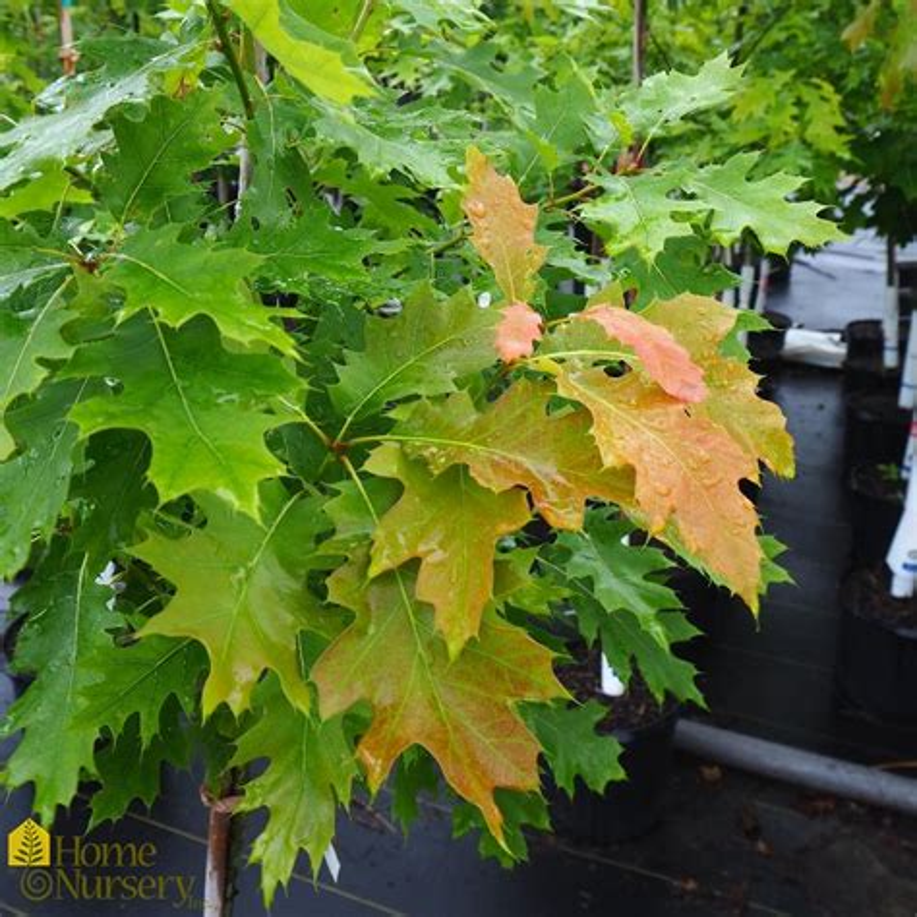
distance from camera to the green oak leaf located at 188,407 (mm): 784
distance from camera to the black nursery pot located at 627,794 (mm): 1967
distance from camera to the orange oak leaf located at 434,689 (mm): 807
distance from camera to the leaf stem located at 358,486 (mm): 833
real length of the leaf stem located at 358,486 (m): 0.041
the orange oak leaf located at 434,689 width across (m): 0.105
